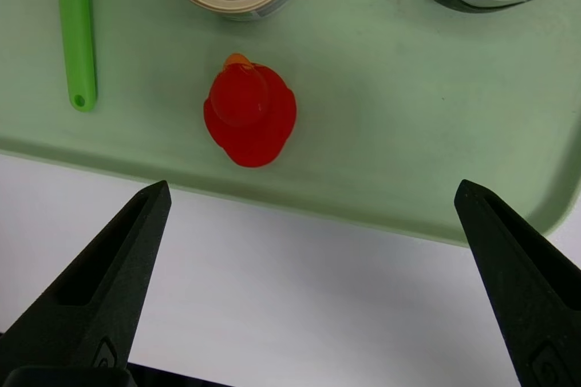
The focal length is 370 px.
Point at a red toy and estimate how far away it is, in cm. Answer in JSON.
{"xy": [249, 109], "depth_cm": 16.0}
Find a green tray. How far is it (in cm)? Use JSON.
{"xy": [448, 96], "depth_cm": 18.5}
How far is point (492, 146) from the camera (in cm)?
19.0
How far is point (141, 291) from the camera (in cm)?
9.4
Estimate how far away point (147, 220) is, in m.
0.099
